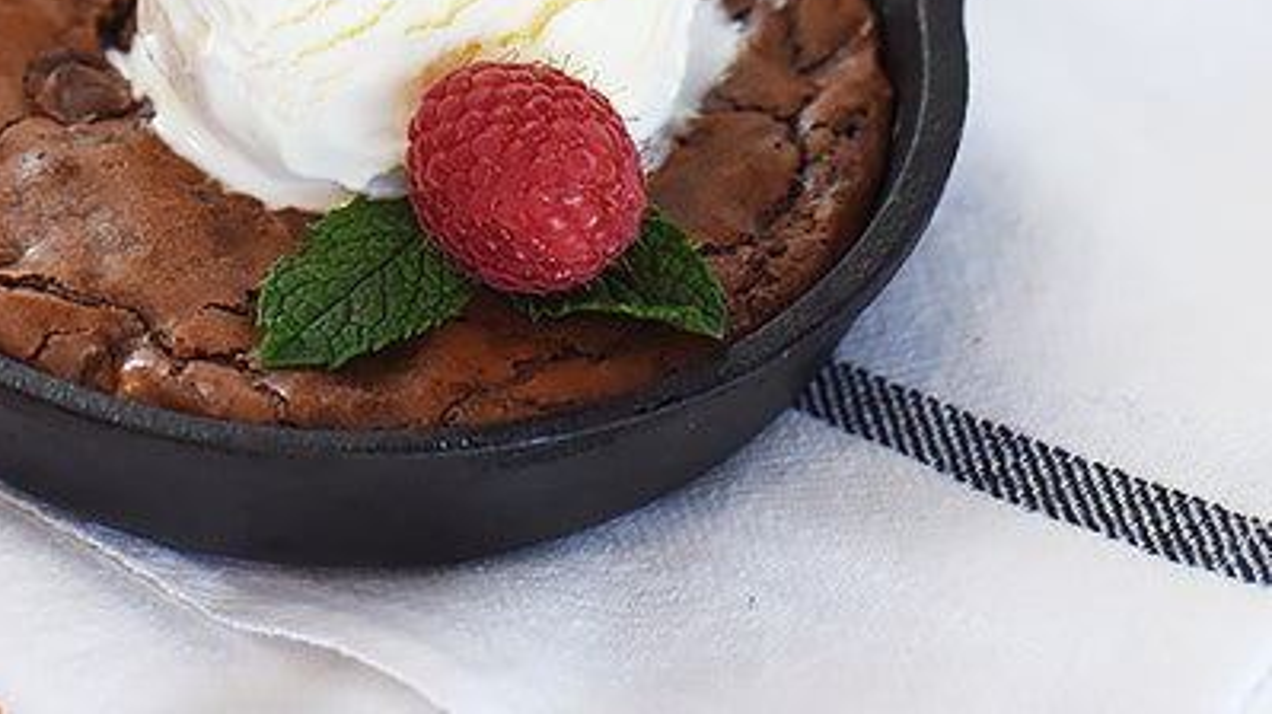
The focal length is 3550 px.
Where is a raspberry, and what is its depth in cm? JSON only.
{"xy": [524, 176], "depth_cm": 33.9}
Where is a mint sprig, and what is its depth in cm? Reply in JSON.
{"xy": [428, 291], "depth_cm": 34.9}
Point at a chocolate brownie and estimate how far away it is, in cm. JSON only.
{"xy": [141, 240], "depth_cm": 36.1}
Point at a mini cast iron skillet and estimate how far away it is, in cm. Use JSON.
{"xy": [212, 457], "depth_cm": 33.6}
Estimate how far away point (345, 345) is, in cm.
34.3
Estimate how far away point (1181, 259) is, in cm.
39.2
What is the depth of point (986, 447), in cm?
37.4
